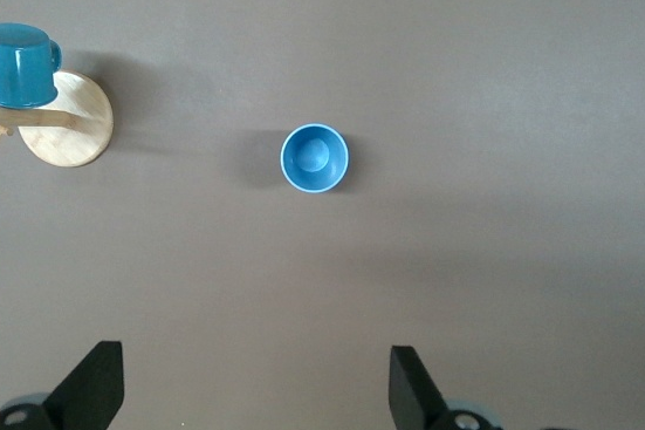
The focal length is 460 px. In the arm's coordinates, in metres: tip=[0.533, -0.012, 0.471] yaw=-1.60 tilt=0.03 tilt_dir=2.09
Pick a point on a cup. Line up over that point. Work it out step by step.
Cup: pixel (20, 56)
Going straight down, the gripper lands at: (287, 209)
Gap right in the image: about -0.267 m
Gap up in the image: about 0.181 m
Image right, in the arm's axes = (cos(yaw), sin(yaw)) = (cos(-1.60), sin(-1.60)) = (-0.029, -1.000)
Image up, in the arm's axes = (-sin(yaw), cos(yaw)) = (1.000, -0.029)
Move = gap right * image right + gap up * image up = -0.267 * (-0.029, -1.000) + 0.181 * (1.000, -0.029) = (0.189, 0.262) m
Target = tip + move = (0.533, -0.012) + (0.189, 0.262) = (0.722, 0.250) m
Length of the move = sqrt(0.189^2 + 0.262^2) = 0.323 m
Lined up before the move (within 0.02 m)? 0.323 >= 0.02, so no
